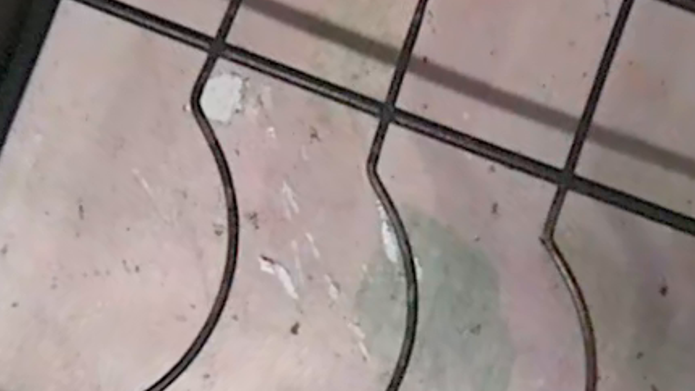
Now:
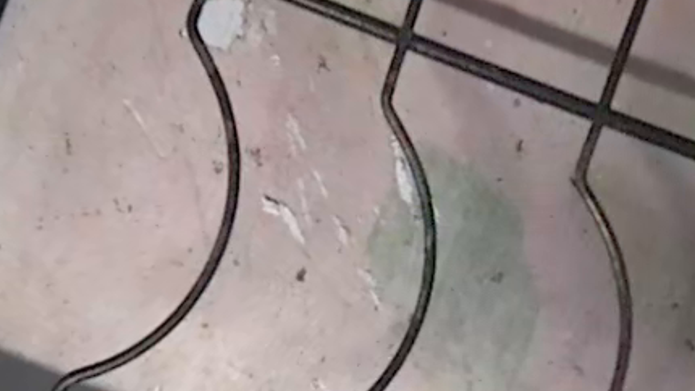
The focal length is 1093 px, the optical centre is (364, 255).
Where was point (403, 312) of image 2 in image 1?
[388, 362]
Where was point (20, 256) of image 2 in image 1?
[35, 313]
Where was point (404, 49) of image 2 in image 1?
[388, 121]
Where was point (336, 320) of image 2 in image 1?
[327, 370]
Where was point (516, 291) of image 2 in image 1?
[493, 342]
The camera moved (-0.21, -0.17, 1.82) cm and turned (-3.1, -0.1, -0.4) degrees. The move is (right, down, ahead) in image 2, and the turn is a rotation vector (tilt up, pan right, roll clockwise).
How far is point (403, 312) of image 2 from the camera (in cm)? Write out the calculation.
In image 1: (388, 362)
Lens distortion: small, but non-square pixels can throw off triangulation
Depth by eye ≈ 20.5 cm
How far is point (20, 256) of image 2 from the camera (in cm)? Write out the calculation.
In image 1: (35, 313)
Lens distortion: small
Corrected for the turn = (35, 313) rotated by (3.1, 0.1, 0.4) degrees = (37, 252)
Disparity in x = 37 − 20 = 17 px
Pixels from centre = 37 − 364 = -327 px
Depth = (focal length × move right − pixels from centre × move ahead) / disparity = (1093 × (-0.21) − (-327) × 1.82) / 17 = (-229.53 − (-595.14)) / 17 = 365.61 / 17 = 21.5 cm
